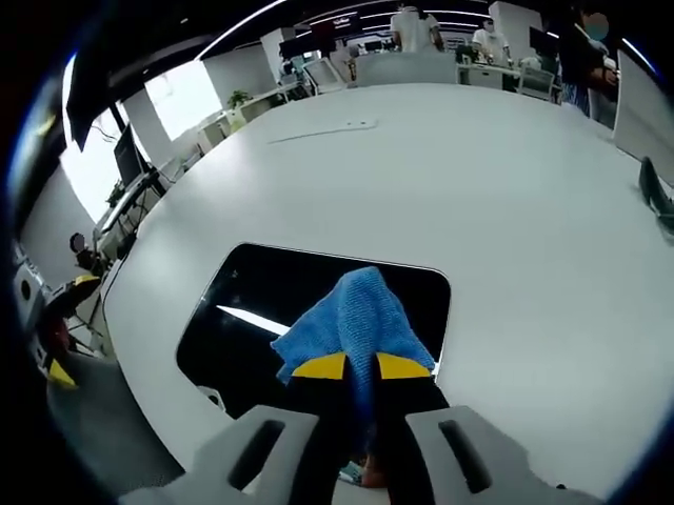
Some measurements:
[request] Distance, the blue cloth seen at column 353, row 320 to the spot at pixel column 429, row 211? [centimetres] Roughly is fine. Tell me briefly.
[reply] Just about 14 cm.
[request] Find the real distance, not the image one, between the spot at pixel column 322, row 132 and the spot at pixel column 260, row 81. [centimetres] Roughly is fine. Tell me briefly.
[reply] About 521 cm, straight-line.
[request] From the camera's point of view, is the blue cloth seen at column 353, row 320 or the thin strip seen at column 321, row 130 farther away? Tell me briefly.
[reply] Looks like the thin strip.
